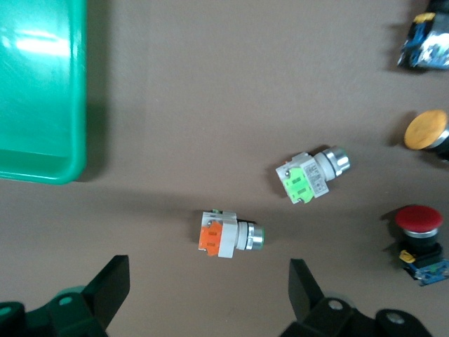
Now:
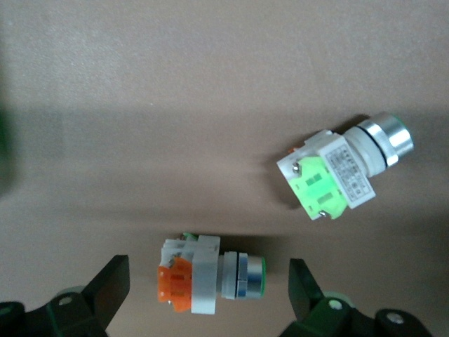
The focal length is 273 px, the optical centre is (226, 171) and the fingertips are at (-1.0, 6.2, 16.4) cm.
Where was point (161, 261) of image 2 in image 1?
[202, 223]
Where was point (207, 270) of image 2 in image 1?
[231, 230]
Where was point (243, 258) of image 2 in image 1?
[251, 225]
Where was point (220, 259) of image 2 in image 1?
[237, 225]
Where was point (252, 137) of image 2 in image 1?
[262, 153]
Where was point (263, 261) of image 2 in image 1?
[263, 228]
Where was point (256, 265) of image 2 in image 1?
[259, 230]
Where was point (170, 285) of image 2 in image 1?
[207, 238]
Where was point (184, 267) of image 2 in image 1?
[217, 227]
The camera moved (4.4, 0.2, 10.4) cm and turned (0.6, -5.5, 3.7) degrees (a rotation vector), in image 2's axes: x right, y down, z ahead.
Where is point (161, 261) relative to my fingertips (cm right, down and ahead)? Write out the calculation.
Match in image 1: (202, 223)
Lens distortion: small
Corrected for the turn = (202, 223) rotated by (-0.6, 5.5, -3.7) degrees = (232, 226)
Disparity in x = 232 - 161 = 71 px
Pixels from centre = 232 - 226 = 6 px
Depth = (focal length × move right - pixels from centre × move ahead) / disparity = (273 × 4.4 - 6 × 10.4) / 71 = (1201.2 - 62.4) / 71 = 1138.8 / 71 = 16.0 cm
Right of the camera = (x - centre x) × depth / focal length = (161 - 226) × 16.0 / 273 = -3.8 cm
Down from the camera = (y - centre y) × depth / focal length = (261 - 171) × 16.0 / 273 = 5.3 cm
From the fingertips = (right, down, depth) - fingertips = (-3.8, 5.3, 16.0) - (-1.0, 6.2, 16.4) = (-2.8, -0.9, -0.4) cm
Would the fingertips close on that exact spot? maybe
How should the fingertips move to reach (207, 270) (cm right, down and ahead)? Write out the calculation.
Match in image 1: (231, 230)
Lens distortion: small
Corrected for the turn = (231, 230) rotated by (-0.6, 5.5, -3.7) degrees = (261, 232)
Disparity in x = 261 - 207 = 54 px
Pixels from centre = 261 - 226 = 35 px
Depth = (focal length × move right - pixels from centre × move ahead) / disparity = (273 × 4.4 - 35 × 10.4) / 54 = (1201.2 - 364) / 54 = 837.2 / 54 = 15.5 cm
Right of the camera = (x - centre x) × depth / focal length = (207 - 226) × 15.5 / 273 = -1.1 cm
Down from the camera = (y - centre y) × depth / focal length = (270 - 171) × 15.5 / 273 = 5.6 cm
From the fingertips = (right, down, depth) - fingertips = (-1.1, 5.6, 15.5) - (-1.0, 6.2, 16.4) = (-0.1, -0.6, -0.9) cm
Would the fingertips close on that exact spot? yes
